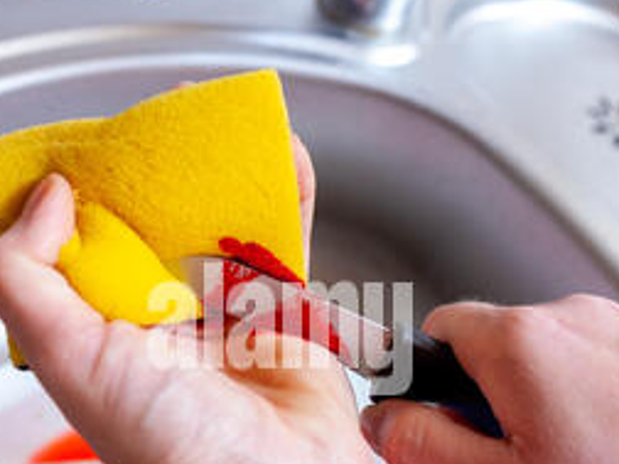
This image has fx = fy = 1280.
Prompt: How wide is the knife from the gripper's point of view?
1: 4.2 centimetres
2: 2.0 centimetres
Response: 2

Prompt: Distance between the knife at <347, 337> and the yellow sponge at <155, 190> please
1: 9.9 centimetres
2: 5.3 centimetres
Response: 1

